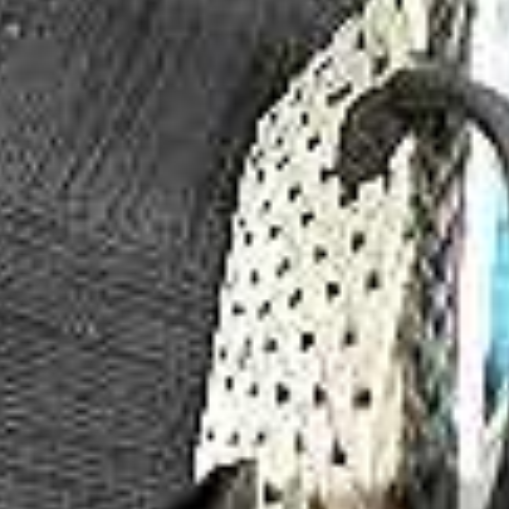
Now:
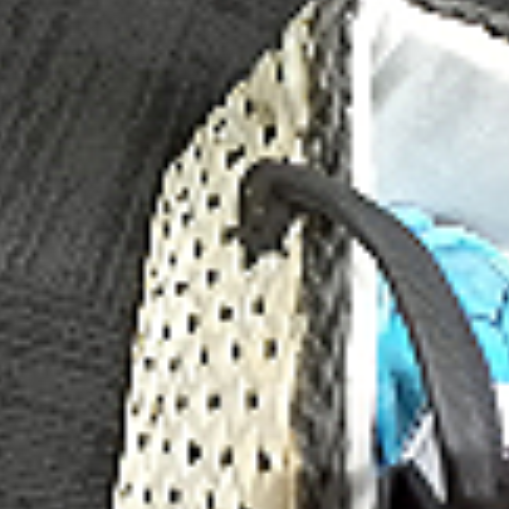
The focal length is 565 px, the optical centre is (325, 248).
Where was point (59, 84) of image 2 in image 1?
[160, 40]
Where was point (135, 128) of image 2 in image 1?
[230, 89]
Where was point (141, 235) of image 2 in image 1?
[230, 193]
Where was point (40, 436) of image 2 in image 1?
[134, 386]
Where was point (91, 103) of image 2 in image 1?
[190, 61]
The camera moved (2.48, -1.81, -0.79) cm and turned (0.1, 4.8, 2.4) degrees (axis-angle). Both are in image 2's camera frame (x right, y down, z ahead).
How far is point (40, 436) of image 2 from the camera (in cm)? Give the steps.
Same point in image 1: (134, 386)
Lens distortion: small
Corrected for the turn = (134, 386) rotated by (-0.1, -4.8, -2.4) degrees = (86, 401)
Disparity in x = 86 - 40 = 46 px
Pixels from centre = 86 - 325 = -239 px
Depth = (focal length · move right - pixels from centre · move ahead) / disparity = (565 · 2.48 - (-239) · (-0.79)) / 46 = (1401.2 - 188.81) / 46 = 1212.39 / 46 = 26.4 cm
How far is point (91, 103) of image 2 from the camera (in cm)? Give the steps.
Same point in image 1: (190, 61)
Lens distortion: small
Corrected for the turn = (190, 61) rotated by (-0.1, -4.8, -2.4) degrees = (131, 64)
Disparity in x = 131 - 91 = 40 px
Pixels from centre = 131 - 325 = -194 px
Depth = (focal length · move right - pixels from centre · move ahead) / disparity = (565 · 2.48 - (-194) · (-0.79)) / 40 = (1401.2 - 153.26) / 40 = 1247.94 / 40 = 31.2 cm
